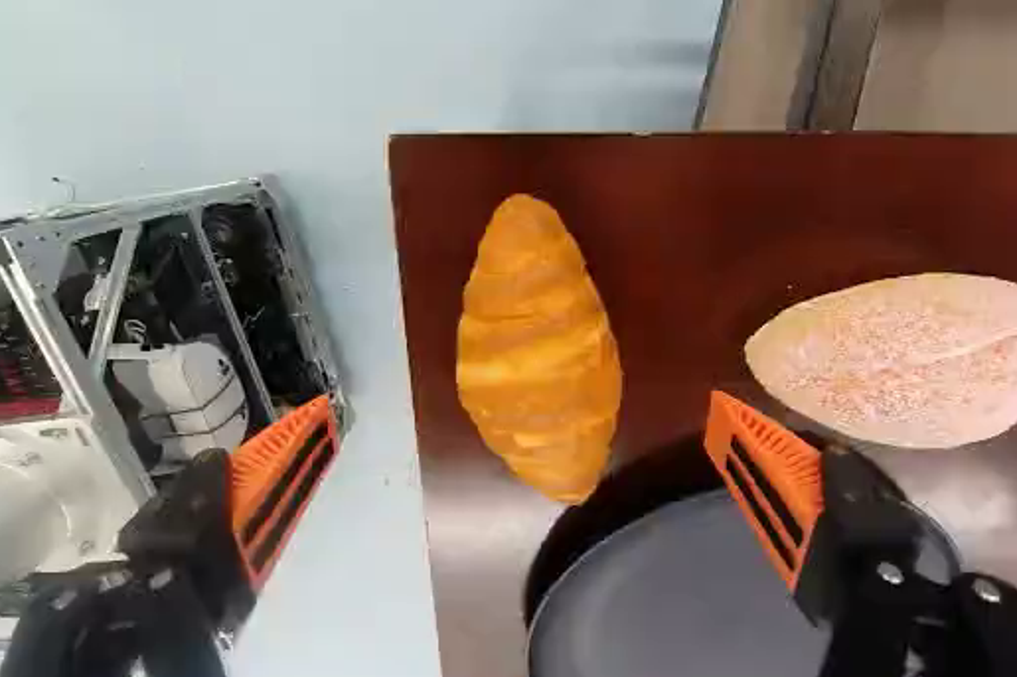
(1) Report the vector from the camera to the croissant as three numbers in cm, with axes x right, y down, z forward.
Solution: (0.8, 1.1, 17.2)
